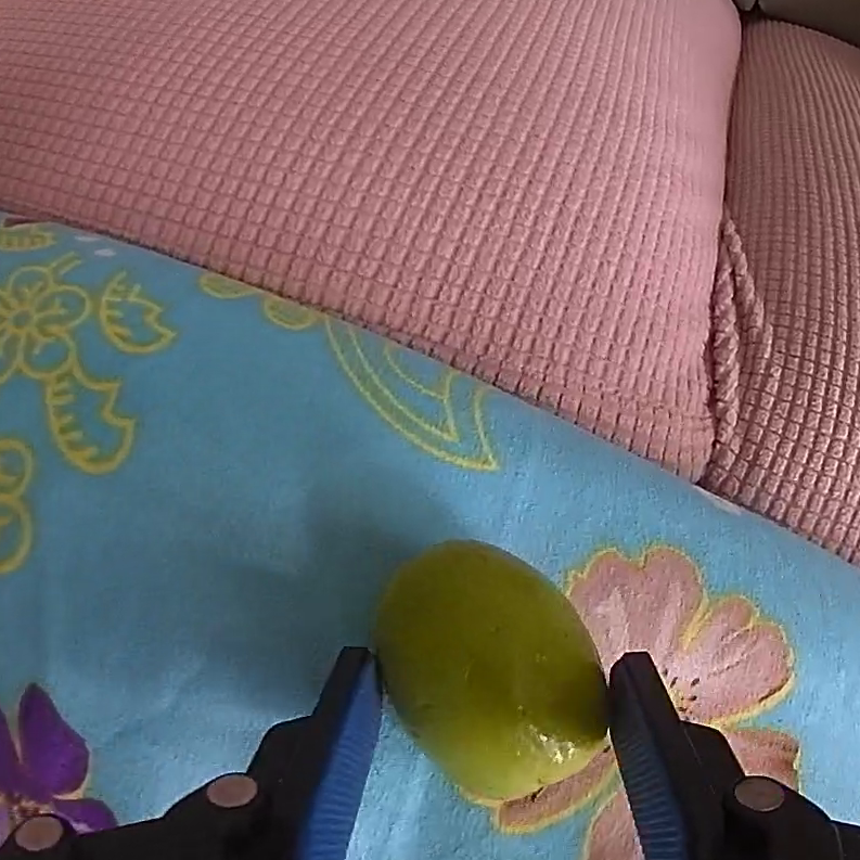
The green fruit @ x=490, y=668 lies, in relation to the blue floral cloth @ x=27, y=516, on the right side of it in the image.
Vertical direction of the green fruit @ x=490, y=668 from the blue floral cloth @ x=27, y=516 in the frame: down
